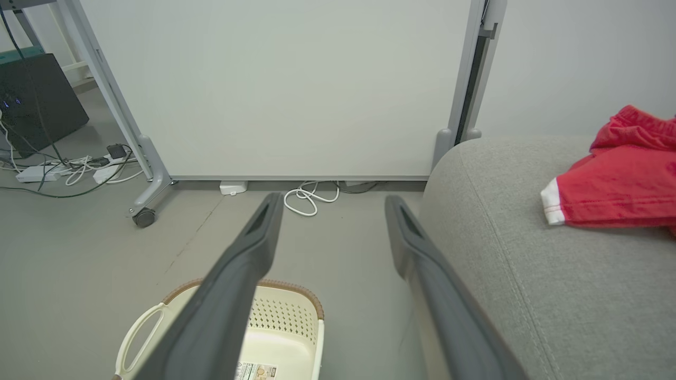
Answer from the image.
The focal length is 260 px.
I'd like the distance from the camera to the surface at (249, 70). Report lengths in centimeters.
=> Roughly 66.6 cm
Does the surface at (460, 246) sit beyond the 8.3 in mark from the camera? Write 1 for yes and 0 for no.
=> 1
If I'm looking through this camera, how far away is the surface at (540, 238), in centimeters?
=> Roughly 24.9 cm
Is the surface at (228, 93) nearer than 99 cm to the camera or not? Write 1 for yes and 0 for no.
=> 1
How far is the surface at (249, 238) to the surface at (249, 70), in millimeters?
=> Roughly 698 mm
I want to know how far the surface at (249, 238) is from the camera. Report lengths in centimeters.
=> Roughly 8.2 cm
